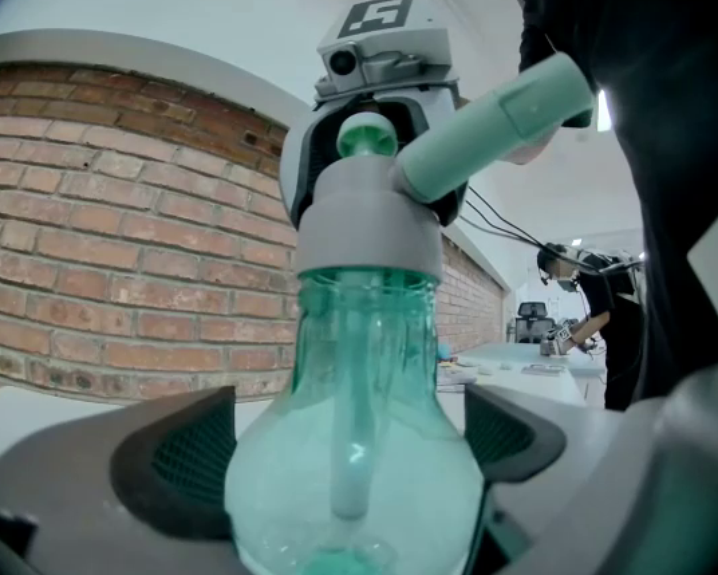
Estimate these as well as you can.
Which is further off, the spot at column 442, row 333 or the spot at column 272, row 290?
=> the spot at column 442, row 333
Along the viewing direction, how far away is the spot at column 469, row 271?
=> 1412 mm
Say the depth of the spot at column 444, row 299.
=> 1059 mm
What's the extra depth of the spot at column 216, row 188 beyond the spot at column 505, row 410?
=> 293 mm
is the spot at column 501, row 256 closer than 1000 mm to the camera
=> no
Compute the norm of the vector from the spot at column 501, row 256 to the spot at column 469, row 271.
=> 663 mm
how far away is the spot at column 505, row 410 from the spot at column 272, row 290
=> 455 mm
